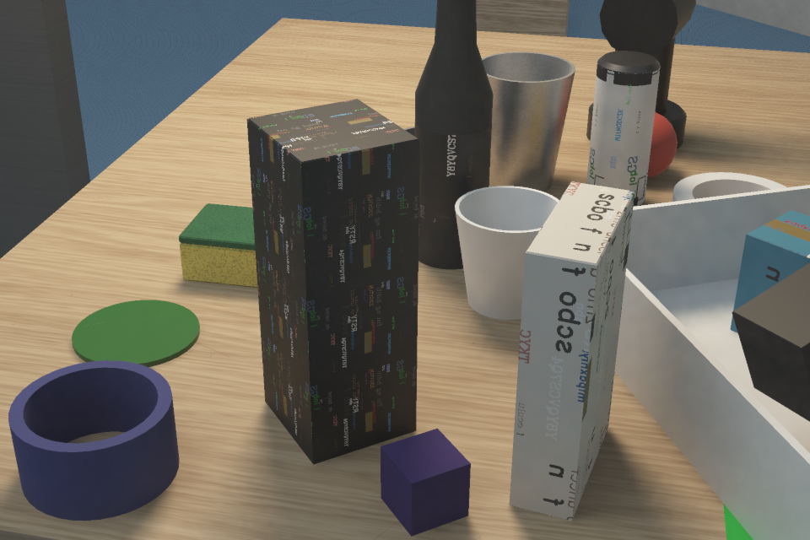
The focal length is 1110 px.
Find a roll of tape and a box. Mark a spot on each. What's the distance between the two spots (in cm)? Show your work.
Roll of tape: pixel (99, 465), depth: about 61.2 cm
Box: pixel (337, 273), depth: about 62.1 cm
Offset across the image: about 16.7 cm
Depth offset = 62.1 - 61.2 = 0.9 cm
Total distance = sqrt(offset across the image^2 + depth offset^2) = sqrt(16.7^2 + 0.9^2) = 16.7 cm
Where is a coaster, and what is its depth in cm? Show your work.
Location: (137, 332)
Opposite edges: (75, 327), (198, 337)
Apparent span = sqrt((198 - 75)^2 + (337 - 327)^2) = 123 px
True span: about 9.2 cm
Distance = focal length * true span / apparent span = 1110 * 9.2 / 123 = 83.0 cm
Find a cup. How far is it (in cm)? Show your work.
Location: (498, 248)
Opposite edges: (473, 308), (512, 187)
Apparent span = sqrt((512 - 473)^2 + (308 - 187)^2) = 127 px
True span: about 9.8 cm
Distance = focal length * true span / apparent span = 1110 * 9.8 / 127 = 85.7 cm
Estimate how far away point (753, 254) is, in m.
0.771
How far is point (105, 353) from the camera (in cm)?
77.4
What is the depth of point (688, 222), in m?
0.838
